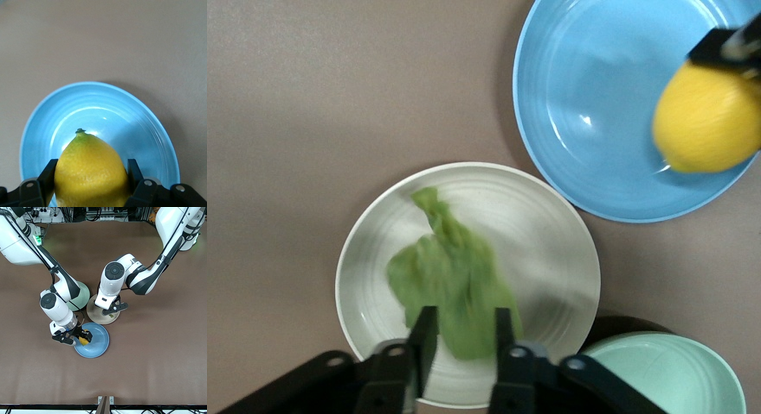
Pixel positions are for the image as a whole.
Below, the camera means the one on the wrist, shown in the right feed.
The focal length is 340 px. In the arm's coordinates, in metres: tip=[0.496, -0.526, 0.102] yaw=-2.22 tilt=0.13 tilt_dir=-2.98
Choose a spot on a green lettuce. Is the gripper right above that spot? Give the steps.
Green lettuce: pixel (449, 289)
Spot straight below the gripper: (462, 280)
Gap right in the picture ≈ -0.009 m
Gap up in the picture ≈ -0.006 m
Picture right, in the arm's axes = (cos(yaw), sin(yaw)) = (cos(-2.22), sin(-2.22)) = (-0.605, -0.797)
Picture up, in the arm's axes = (-sin(yaw), cos(yaw)) = (0.797, -0.605)
Move = gap right × picture right + gap up × picture up = -0.009 × (-0.605, -0.797) + (-0.006) × (0.797, -0.605) = (0.001, 0.011) m
New position = tip + move = (0.496, -0.526) + (0.001, 0.011) = (0.497, -0.515) m
Length of the move = √(0.001² + 0.011²) = 0.011 m
Lined up (within 0.02 m)? 0.011 < 0.02, so yes
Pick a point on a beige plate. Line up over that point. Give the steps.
Beige plate: pixel (553, 250)
Spot straight below the gripper: (462, 280)
Gap right in the picture ≈ 0.071 m
Gap up in the picture ≈ 0.012 m
Picture right, in the arm's axes = (cos(yaw), sin(yaw)) = (cos(-2.22), sin(-2.22)) = (-0.605, -0.797)
Picture up, in the arm's axes = (-sin(yaw), cos(yaw)) = (0.797, -0.605)
Move = gap right × picture right + gap up × picture up = 0.071 × (-0.605, -0.797) + 0.012 × (0.797, -0.605) = (-0.033, -0.064) m
New position = tip + move = (0.496, -0.526) + (-0.033, -0.064) = (0.463, -0.590) m
Length of the move = √((-0.033)² + (-0.064)²) = 0.072 m
Lined up to begin with (within 0.02 m)? 0.072 ≥ 0.02, so no
